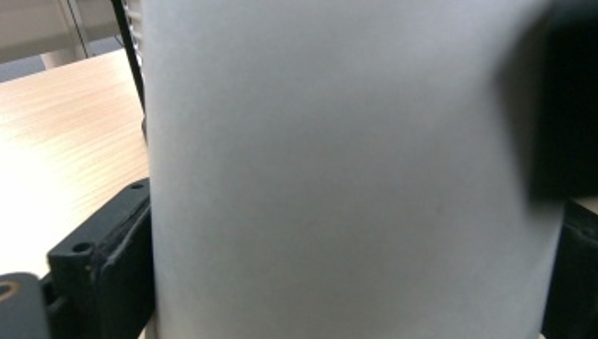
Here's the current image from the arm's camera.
Query: Camera distance of the cup wall at (347, 172)?
Result: Approx. 2.1 inches
Query: Find the distance between the surface at (132, 34) and the cup wall at (347, 172).
Result: Approx. 9.3 inches
Query: Camera distance of the surface at (135, 59)?
Result: Approx. 9.7 inches
Query: which one is more distant the surface at (132, 34) or the surface at (585, 301)
Result: The surface at (132, 34)
Query: Can you tell how far the surface at (127, 270) is from the camera?
Result: Approx. 2.7 inches
Query: Please report the distance between the lens and the surface at (528, 311).
Result: Approx. 2.6 inches
Query: What's the depth to the surface at (64, 307)?
Result: Approx. 2.4 inches
